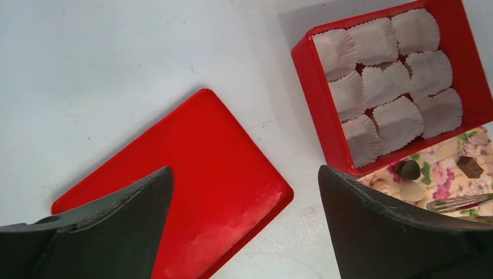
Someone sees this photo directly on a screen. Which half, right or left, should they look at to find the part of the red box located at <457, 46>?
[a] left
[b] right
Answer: b
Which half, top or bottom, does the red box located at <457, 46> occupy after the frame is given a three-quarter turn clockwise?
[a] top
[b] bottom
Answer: a
